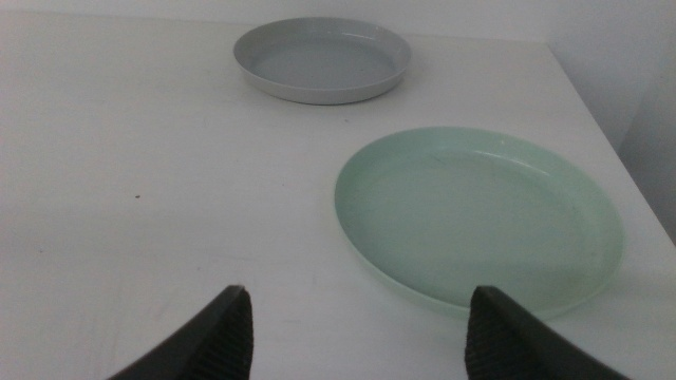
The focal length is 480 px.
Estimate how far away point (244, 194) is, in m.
0.348
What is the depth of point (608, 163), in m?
0.396
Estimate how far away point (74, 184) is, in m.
0.347
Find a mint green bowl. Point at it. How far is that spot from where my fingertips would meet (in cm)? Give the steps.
Where the fingertips would meet: at (364, 316), depth ≈ 11.9 cm
Mint green bowl: at (470, 211), depth ≈ 34.1 cm
Forward = object depth - fingertip depth = 34.1 - 11.9 = 22.2 cm
Right of the fingertips ≈ 8.8 cm
Down from the fingertips ≈ -1.5 cm
Distance = √(forward² + right² + down²) = √(22.2² + 8.8² + (-1.5)²) = 23.9 cm
